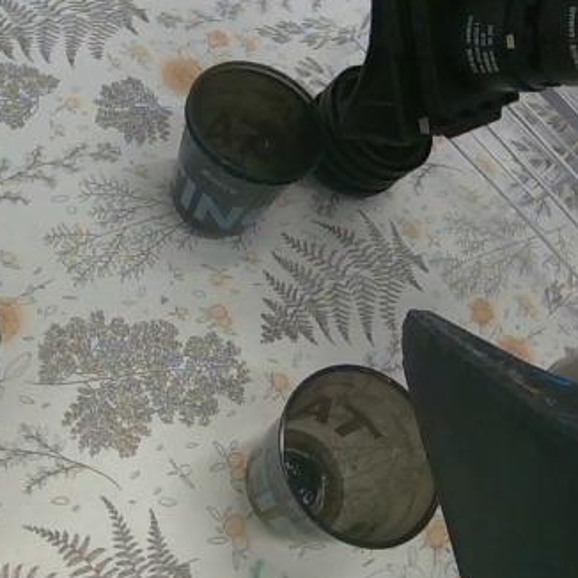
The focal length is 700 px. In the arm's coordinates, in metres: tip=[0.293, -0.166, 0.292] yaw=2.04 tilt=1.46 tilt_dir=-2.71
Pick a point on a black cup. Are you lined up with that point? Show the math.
Black cup: at (256, 128)
Where the gripper would land if it went straight down: (44, 540)
Error right in the image ≈ 0.097 m
Error up in the image ≈ 0.244 m
Image right, in the arm's axes = (cos(yaw), sin(yaw)) = (cos(2.04), sin(2.04)) = (-0.452, 0.892)
Image up, in the arm's axes = (-sin(yaw), cos(yaw)) = (-0.892, -0.452)
Move = error right × image right + error up × image up = 0.097 × (-0.452, 0.892) + 0.244 × (-0.892, -0.452) = (-0.261, -0.024) m
Goal = tip + move = (0.293, -0.166) + (-0.261, -0.024) = (0.032, -0.190) m
Distance to move = √((-0.261)² + (-0.024)²) = 0.262 m
Lined up (within 0.02 m)? 0.262 ≥ 0.02, so no
